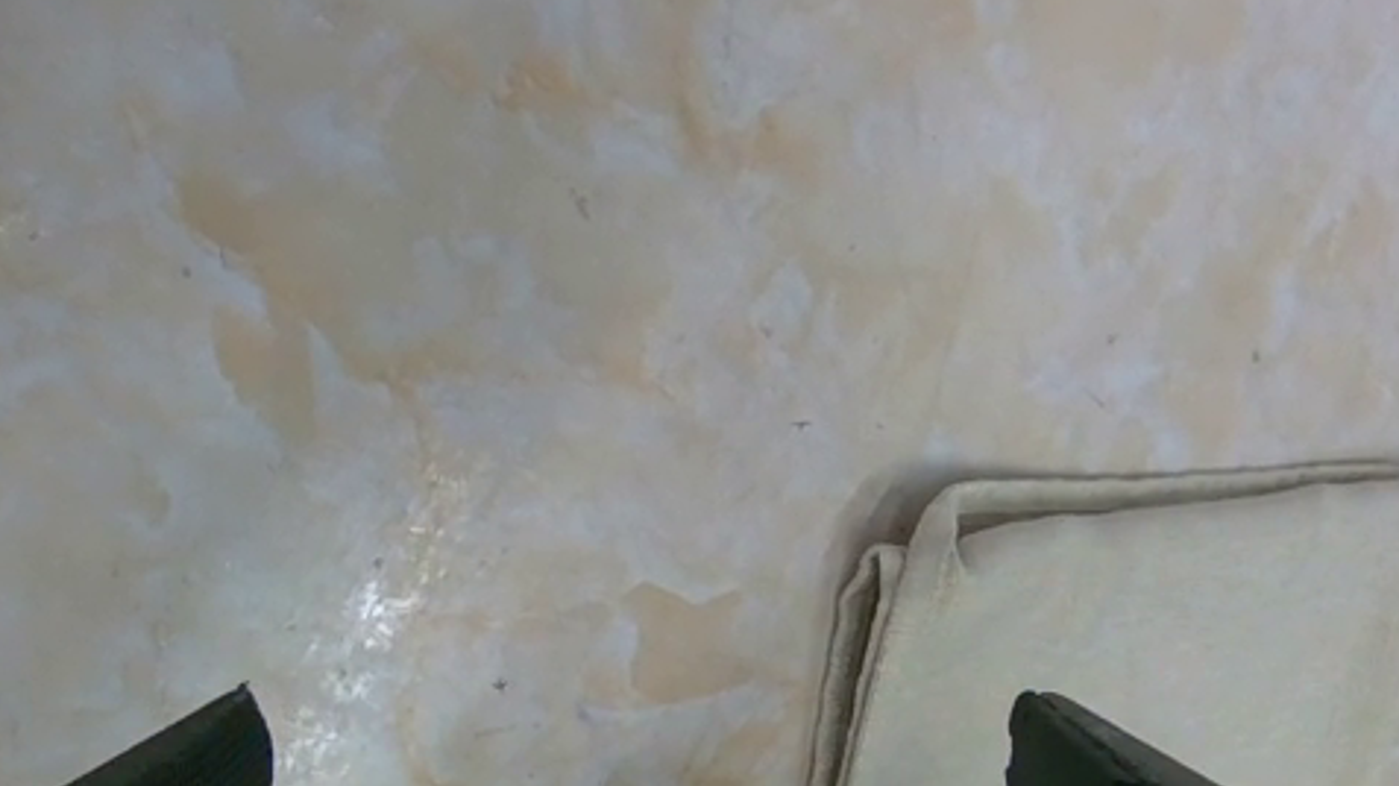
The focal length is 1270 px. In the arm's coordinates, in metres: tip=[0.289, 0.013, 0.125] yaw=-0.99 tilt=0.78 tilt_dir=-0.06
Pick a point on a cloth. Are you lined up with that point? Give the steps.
Cloth: at (1201, 599)
Going straight down, the gripper lands at: (339, 530)
Offset right in the image ~ 0.267 m
Offset up in the image ~ -0.054 m
Image right, in the arm's axes = (cos(yaw), sin(yaw)) = (cos(-0.99), sin(-0.99)) = (0.549, -0.836)
Image up, in the arm's axes = (-sin(yaw), cos(yaw)) = (0.836, 0.549)
Move = offset right * image right + offset up * image up = 0.267 * (0.549, -0.836) + (-0.054) * (0.836, 0.549) = (0.101, -0.253) m
New position = tip + move = (0.289, 0.013) + (0.101, -0.253) = (0.390, -0.240) m
Length of the move = sqrt(0.101**2 + (-0.253)**2) = 0.272 m
Lined up (within 0.02 m)? 0.272 >= 0.02, so no
